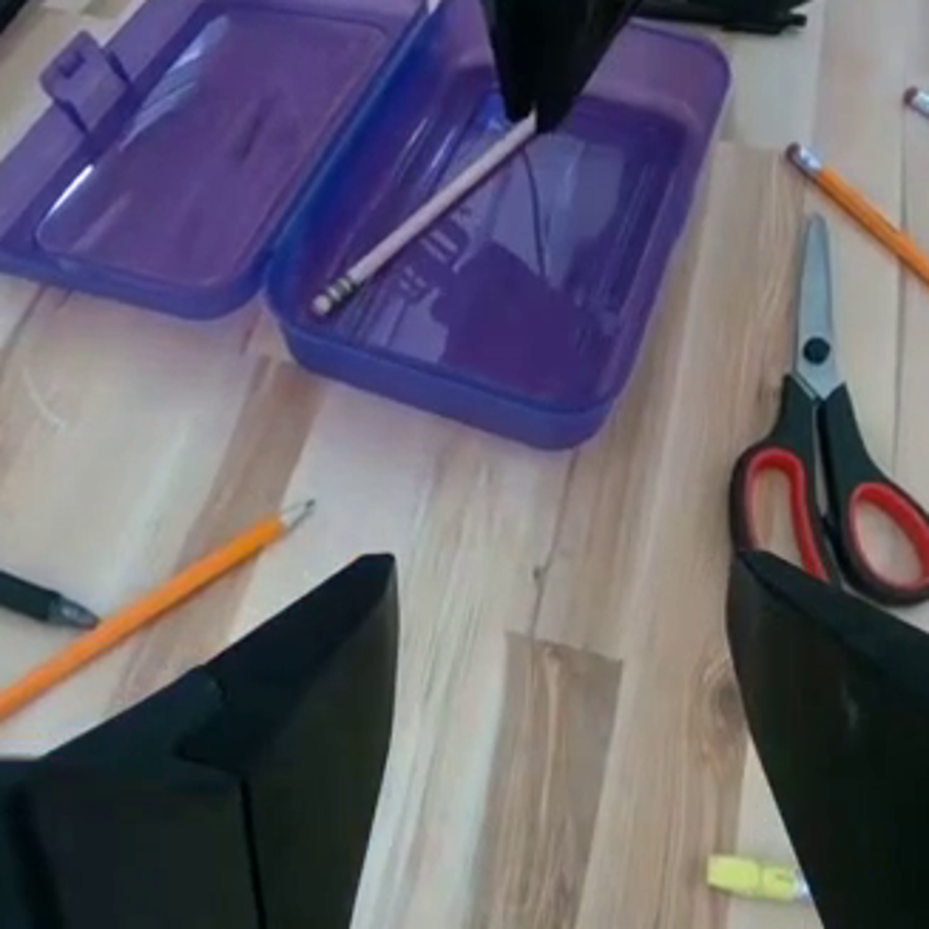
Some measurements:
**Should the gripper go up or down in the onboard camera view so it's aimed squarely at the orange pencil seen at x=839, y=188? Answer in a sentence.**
Aiming the end effector at the orange pencil seen at x=839, y=188 requires, in the camera image, a move up.

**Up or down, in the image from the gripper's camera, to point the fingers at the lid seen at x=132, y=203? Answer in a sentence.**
Per the wrist feed, pointing the jaws at the lid seen at x=132, y=203 needs a move up.

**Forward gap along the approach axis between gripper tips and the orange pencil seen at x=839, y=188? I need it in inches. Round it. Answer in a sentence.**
Along where the gripper points, the separation between its tips and the orange pencil seen at x=839, y=188 is 13 in.

